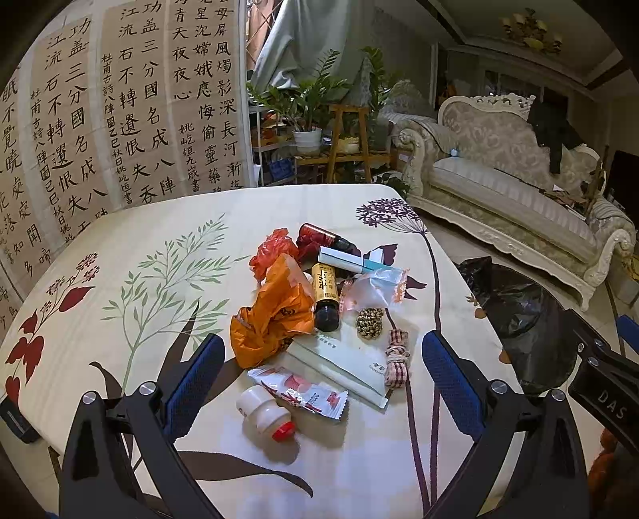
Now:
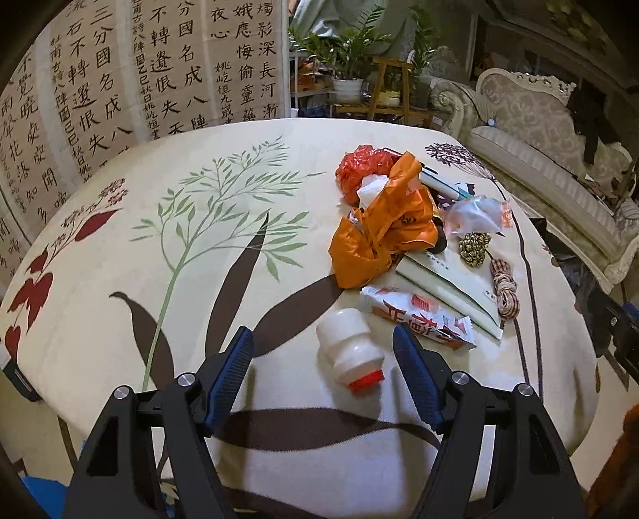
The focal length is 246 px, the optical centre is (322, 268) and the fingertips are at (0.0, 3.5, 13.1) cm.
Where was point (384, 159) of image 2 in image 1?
[285, 248]
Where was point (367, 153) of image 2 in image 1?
[273, 243]
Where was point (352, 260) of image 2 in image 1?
[241, 350]
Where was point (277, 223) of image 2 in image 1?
[204, 310]
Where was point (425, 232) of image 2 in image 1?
[302, 322]
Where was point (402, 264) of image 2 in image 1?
[292, 347]
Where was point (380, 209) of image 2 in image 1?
[260, 308]
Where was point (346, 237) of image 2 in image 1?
[235, 332]
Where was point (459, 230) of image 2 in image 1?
[355, 306]
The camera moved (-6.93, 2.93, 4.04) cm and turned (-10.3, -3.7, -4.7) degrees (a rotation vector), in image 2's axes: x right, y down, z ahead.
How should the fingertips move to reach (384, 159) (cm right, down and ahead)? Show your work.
In image 1: (285, 248)
Lens distortion: too large to triangulate
Depth ≈ 19.0 cm
Right of the camera ≈ 5.3 cm
Down from the camera ≈ -9.3 cm
From the fingertips = (right, down, depth) − fingertips = (5.3, -9.3, 19.0) − (0.0, 3.5, 13.1) = (5.3, -12.8, 5.9) cm
Would the fingertips close on that exact spot? no
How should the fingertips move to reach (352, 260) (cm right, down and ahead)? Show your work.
In image 1: (241, 350)
Lens distortion: too large to triangulate
Depth ≈ 13.8 cm
Right of the camera = (x − centre x) × depth / focal length = (352 − 322) × 13.8 / 246 = 1.7 cm
Down from the camera = (y − centre y) × depth / focal length = (260 − 268) × 13.8 / 246 = -0.4 cm
From the fingertips = (right, down, depth) − fingertips = (1.7, -0.4, 13.8) − (0.0, 3.5, 13.1) = (1.7, -3.9, 0.7) cm
Would the fingertips close on that exact spot? no
